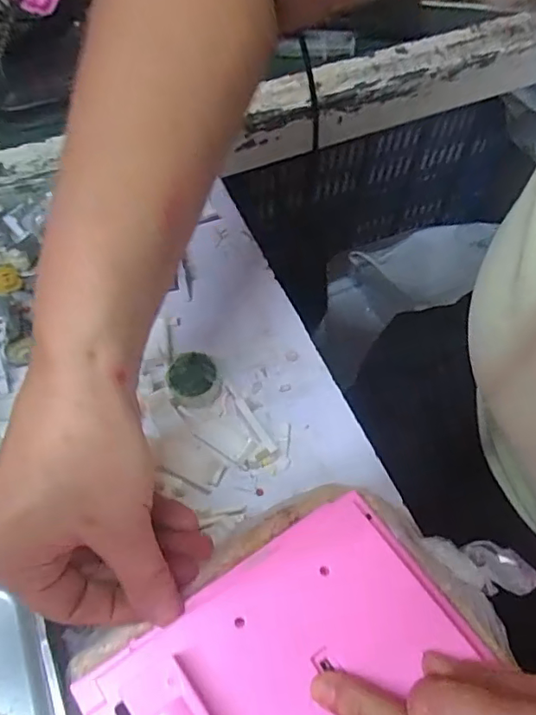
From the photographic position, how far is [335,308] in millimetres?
886

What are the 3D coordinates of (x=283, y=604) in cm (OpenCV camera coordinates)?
(0.7, 11.0, 23.1)

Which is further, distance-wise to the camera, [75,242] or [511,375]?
[511,375]

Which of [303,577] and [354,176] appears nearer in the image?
[303,577]

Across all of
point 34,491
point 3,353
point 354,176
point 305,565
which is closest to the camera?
point 34,491

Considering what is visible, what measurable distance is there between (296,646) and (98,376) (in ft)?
0.46

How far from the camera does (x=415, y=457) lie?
1.407ft

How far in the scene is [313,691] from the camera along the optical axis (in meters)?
0.21

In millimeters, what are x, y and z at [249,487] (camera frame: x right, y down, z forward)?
(-11, 78, 320)

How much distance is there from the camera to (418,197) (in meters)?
1.20

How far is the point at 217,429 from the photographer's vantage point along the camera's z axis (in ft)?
1.10

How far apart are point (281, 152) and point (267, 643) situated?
0.42m

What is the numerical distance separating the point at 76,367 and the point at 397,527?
0.18 m

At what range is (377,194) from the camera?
1.16m

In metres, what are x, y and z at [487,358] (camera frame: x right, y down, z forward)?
(0.104, 0.002, 0.267)

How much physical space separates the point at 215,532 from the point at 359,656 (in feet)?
0.36

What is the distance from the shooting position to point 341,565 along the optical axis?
242 mm

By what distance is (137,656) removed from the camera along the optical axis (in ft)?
0.71

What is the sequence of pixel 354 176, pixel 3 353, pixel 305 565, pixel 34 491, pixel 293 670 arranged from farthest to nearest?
pixel 354 176, pixel 3 353, pixel 305 565, pixel 293 670, pixel 34 491

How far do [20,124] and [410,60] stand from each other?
1.127 feet

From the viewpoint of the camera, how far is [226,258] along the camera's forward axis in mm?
418

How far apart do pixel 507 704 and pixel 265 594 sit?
0.10m

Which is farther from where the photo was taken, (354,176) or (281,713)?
(354,176)
